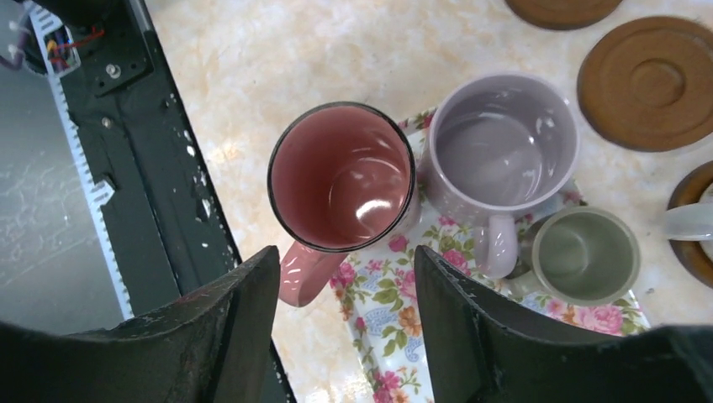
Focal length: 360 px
distance, fingertips to the dark coaster near (694, 259): 28.3 cm.
lateral gap to the grey-green cup near (580, 255): Right by 17.8 cm.
L/R of the brown coaster near (645, 86) w.r.t. gripper: Right.
